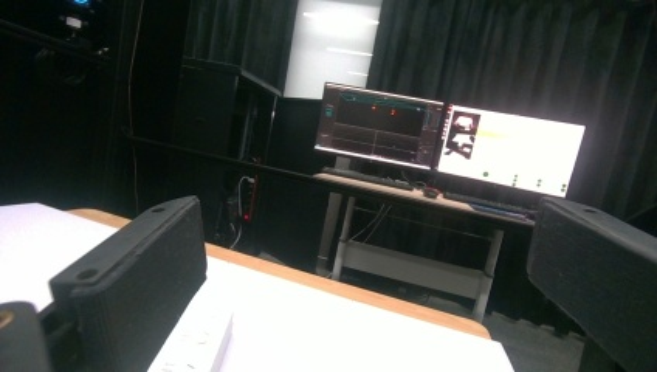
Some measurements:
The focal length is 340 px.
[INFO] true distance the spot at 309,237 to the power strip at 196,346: 202.9 centimetres
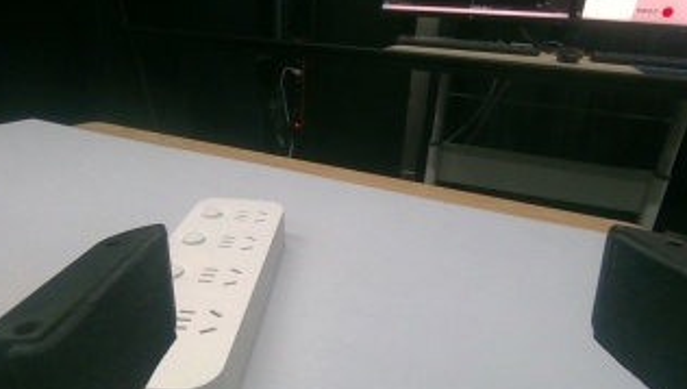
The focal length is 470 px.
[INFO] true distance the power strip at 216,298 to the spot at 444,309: 14.7 centimetres
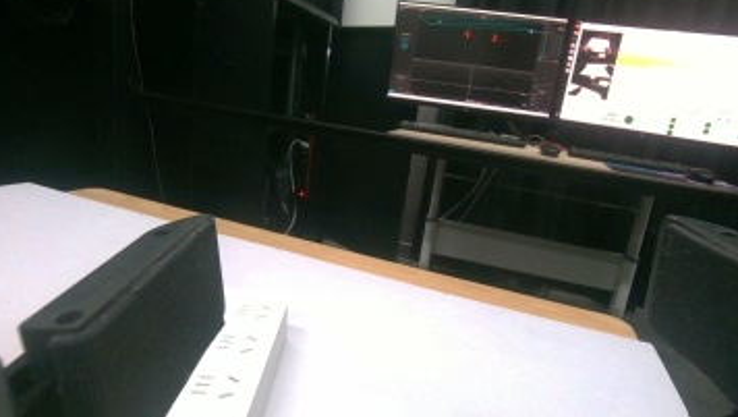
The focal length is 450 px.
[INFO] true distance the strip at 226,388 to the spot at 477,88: 167.6 centimetres
